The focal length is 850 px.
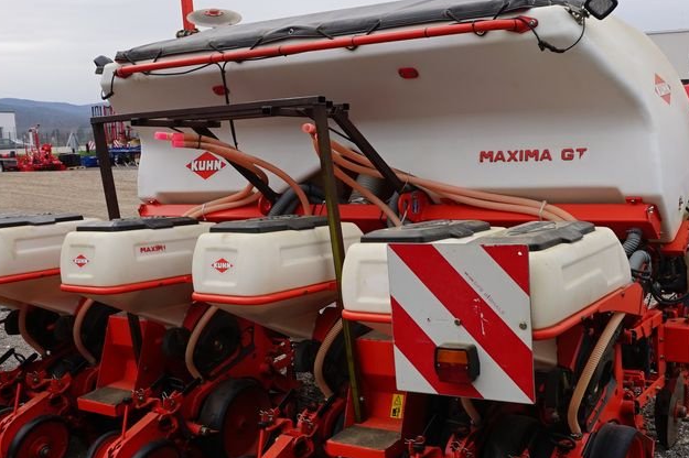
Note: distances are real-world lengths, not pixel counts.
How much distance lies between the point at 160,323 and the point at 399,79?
139cm

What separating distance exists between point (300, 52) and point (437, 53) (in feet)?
1.84

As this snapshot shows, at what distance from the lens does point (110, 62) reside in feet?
13.9

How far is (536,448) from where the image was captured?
260cm

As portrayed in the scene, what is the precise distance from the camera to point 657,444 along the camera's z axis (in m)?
3.62

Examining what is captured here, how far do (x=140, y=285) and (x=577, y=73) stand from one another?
180 centimetres

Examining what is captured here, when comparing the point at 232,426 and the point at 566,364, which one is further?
the point at 232,426

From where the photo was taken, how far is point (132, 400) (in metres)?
3.38

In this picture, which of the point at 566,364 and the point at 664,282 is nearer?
the point at 566,364

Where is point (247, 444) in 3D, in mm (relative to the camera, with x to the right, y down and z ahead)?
(-407, 909, 3580)

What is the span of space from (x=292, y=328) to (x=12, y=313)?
68.2 inches

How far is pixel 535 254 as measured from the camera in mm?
2278

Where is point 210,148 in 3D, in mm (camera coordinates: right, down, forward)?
(-545, -328, 3589)

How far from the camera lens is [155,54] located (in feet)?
13.0

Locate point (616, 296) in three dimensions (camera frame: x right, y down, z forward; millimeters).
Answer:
(879, 217, 2674)

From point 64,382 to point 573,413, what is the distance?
2.25 m

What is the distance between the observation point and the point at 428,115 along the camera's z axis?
12.0 feet

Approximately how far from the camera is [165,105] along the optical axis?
4256mm

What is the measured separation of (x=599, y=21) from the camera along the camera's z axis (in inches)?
125

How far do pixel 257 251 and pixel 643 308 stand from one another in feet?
4.89

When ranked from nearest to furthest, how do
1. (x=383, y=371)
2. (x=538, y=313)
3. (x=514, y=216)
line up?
(x=538, y=313), (x=383, y=371), (x=514, y=216)

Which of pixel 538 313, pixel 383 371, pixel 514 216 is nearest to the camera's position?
pixel 538 313
